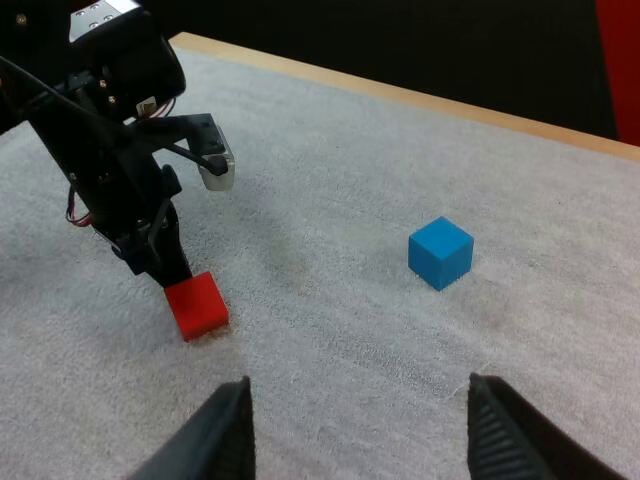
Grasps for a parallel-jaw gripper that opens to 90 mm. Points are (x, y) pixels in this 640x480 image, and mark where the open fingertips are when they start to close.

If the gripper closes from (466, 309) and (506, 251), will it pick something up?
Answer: No

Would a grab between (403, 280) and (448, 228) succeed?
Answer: Yes

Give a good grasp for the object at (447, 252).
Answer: [[396, 270], [474, 245]]

